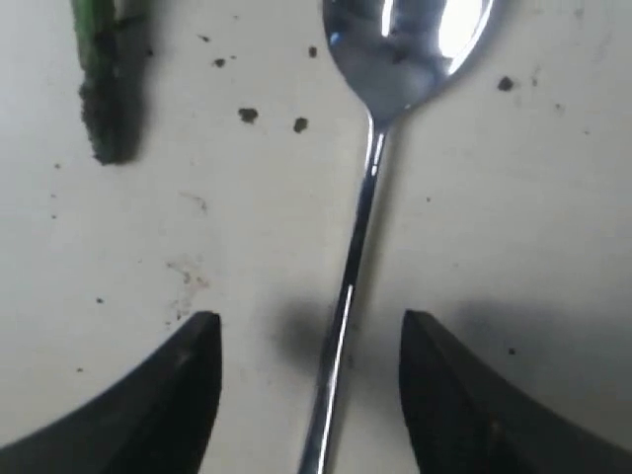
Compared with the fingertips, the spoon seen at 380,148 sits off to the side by 1.8 centimetres to the right.
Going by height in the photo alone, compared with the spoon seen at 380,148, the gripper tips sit lower.
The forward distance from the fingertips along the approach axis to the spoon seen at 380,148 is 2.1 centimetres.
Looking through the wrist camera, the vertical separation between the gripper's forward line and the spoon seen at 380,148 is 4.5 centimetres up.
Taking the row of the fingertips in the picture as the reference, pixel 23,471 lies below it.
